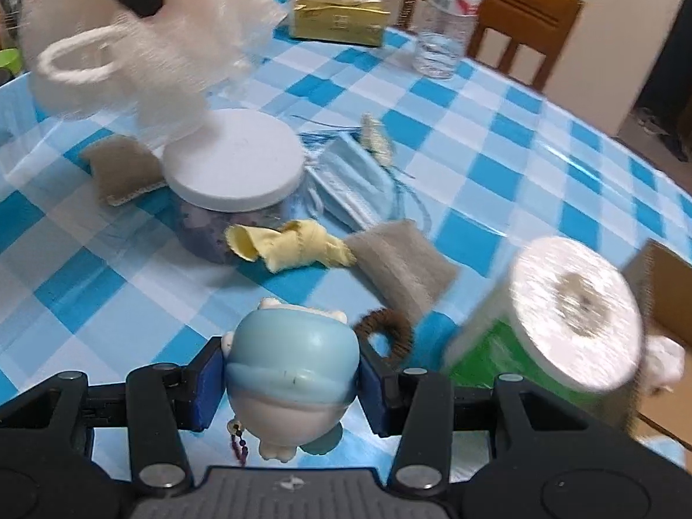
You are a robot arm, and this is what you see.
A gripper closing on the wide white lid needs an opening of about 9.6 cm.
Of the crumpled yellow cloth and the wrapped toilet roll, the one nearer the lens is the wrapped toilet roll.
The photo places the pleated blue face mask at a depth of 34.6 cm.
